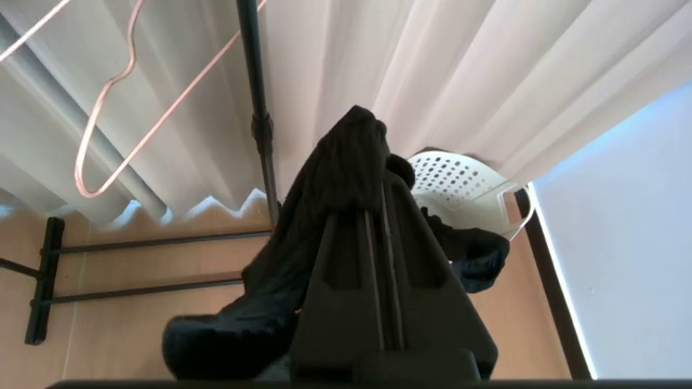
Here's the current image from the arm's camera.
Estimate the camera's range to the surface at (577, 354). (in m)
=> Its depth is about 1.220 meters.
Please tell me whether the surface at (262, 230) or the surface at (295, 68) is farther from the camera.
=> Probably the surface at (262, 230).
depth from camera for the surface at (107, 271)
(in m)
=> About 1.139 meters.
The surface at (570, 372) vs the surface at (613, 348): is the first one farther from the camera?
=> Yes.
